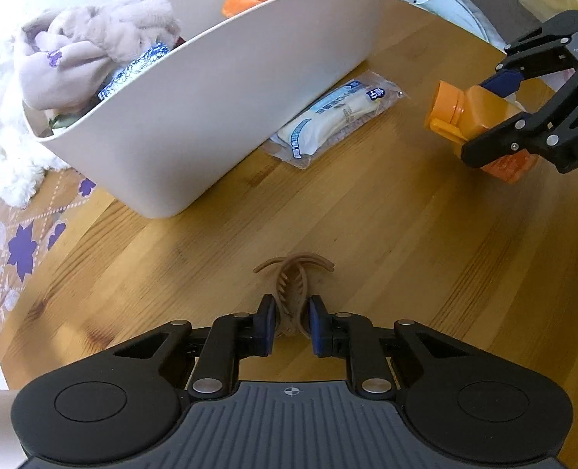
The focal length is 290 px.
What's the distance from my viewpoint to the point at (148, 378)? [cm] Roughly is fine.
Maybe 6 centimetres.
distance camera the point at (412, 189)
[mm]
The depth is 192 millimetres.
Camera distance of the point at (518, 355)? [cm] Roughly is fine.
14 centimetres or so.
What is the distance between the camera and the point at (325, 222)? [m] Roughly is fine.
Somewhere near 0.19 metres.
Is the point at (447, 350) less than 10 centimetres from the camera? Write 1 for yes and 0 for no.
1
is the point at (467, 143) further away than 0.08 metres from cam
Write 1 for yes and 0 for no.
1
